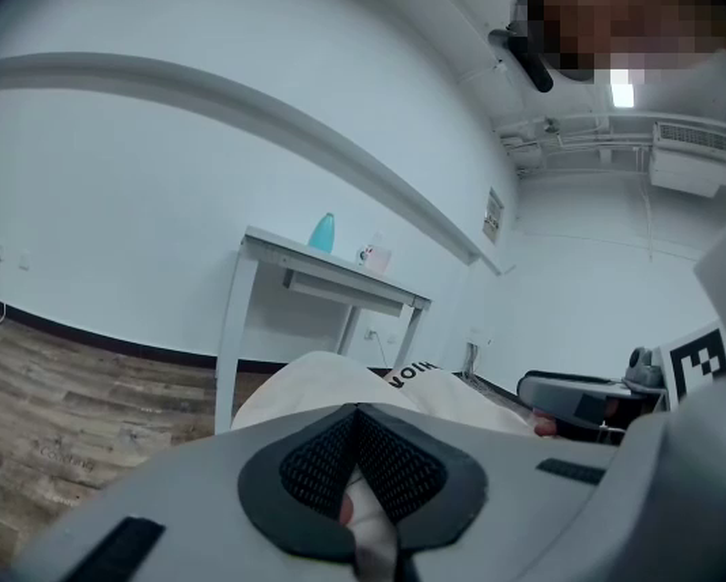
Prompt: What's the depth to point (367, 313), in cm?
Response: 147.4 cm.

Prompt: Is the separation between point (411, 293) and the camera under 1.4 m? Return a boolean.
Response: True

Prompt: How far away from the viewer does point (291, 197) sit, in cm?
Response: 105.3 cm.

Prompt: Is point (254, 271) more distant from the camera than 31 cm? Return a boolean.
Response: True

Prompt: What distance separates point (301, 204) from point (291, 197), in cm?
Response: 6.5 cm.

